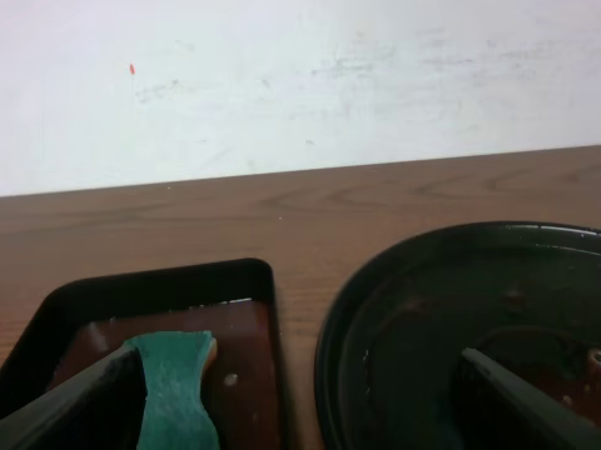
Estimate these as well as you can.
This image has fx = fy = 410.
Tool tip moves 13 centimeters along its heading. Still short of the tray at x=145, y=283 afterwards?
Yes.
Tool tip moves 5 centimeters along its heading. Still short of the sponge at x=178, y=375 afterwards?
Yes.
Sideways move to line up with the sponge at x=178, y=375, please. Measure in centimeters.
7.9 centimeters to the left.
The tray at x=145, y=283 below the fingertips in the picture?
No.
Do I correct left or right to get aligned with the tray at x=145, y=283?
Left.
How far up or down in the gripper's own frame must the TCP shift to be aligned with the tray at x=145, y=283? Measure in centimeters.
12.7 centimeters down.
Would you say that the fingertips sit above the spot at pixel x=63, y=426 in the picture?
Yes.
